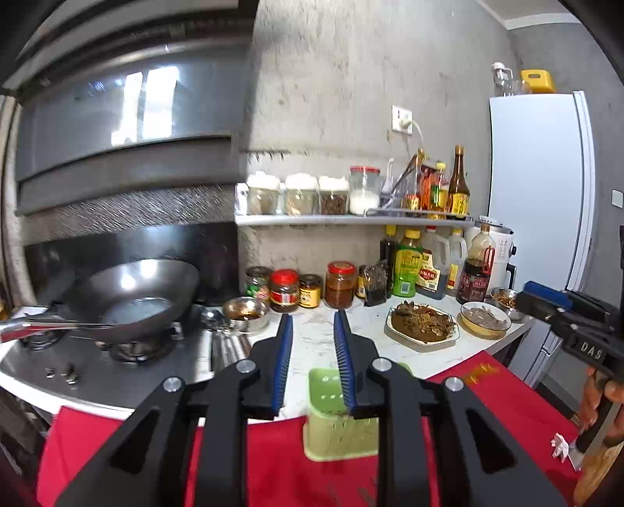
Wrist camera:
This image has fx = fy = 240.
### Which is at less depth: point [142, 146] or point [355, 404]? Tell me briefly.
Between point [142, 146] and point [355, 404], the one closer to the camera is point [355, 404].

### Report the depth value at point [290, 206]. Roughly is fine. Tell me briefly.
Point [290, 206] appears at a camera distance of 23 in.

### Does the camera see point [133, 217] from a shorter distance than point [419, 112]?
Yes.

